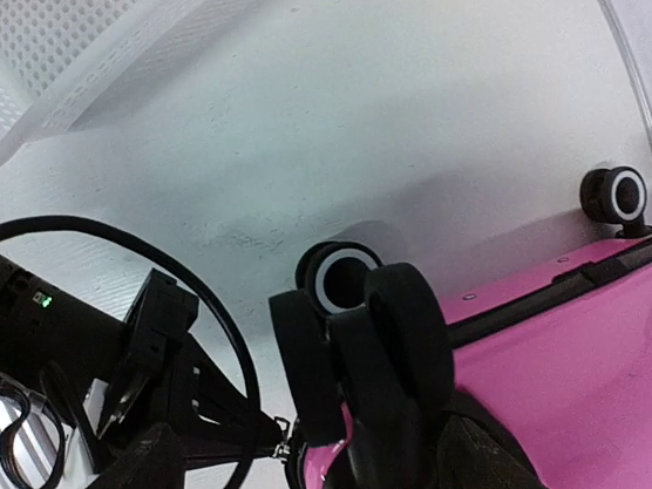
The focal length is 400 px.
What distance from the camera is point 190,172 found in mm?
291

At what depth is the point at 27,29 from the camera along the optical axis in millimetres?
258

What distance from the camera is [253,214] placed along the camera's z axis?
0.983 feet

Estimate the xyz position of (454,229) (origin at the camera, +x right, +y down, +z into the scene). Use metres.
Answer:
(0.107, -0.013, 0.325)

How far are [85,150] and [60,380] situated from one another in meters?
0.218

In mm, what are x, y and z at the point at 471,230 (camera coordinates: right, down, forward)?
(124, -12, 327)

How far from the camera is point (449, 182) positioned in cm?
32.3

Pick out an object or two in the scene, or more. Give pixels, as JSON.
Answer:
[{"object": "black wheel", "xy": [395, 335]}]

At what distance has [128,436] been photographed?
0.141 metres

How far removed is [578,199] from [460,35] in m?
0.195

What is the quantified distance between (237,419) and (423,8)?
35.4 centimetres

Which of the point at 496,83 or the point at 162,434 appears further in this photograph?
the point at 496,83

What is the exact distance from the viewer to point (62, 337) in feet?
0.445

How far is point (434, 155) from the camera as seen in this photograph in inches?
12.60

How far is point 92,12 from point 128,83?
0.085m

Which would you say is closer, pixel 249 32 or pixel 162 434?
pixel 162 434

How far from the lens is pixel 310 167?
0.305 metres
